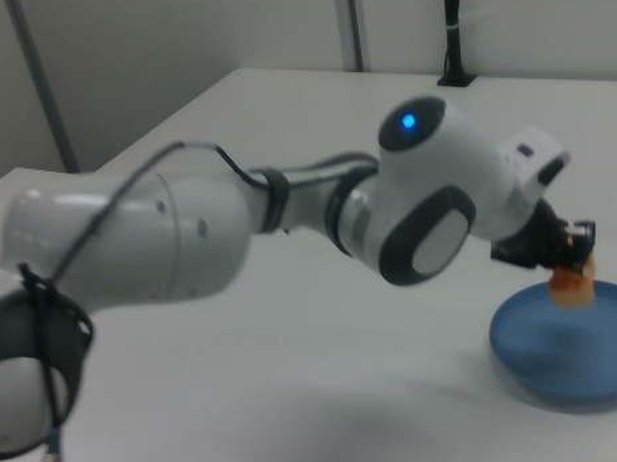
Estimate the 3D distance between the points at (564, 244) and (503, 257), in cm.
8.1
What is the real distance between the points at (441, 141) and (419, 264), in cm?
11.7
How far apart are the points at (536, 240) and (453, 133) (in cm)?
19.4
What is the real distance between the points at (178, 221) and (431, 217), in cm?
24.7
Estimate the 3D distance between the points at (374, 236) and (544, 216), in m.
0.212
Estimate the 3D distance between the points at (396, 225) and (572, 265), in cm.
29.5
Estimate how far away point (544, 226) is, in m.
0.867
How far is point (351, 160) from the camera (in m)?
0.847
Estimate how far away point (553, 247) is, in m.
0.913
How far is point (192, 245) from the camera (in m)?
0.620
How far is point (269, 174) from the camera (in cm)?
78.9
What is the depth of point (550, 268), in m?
0.963
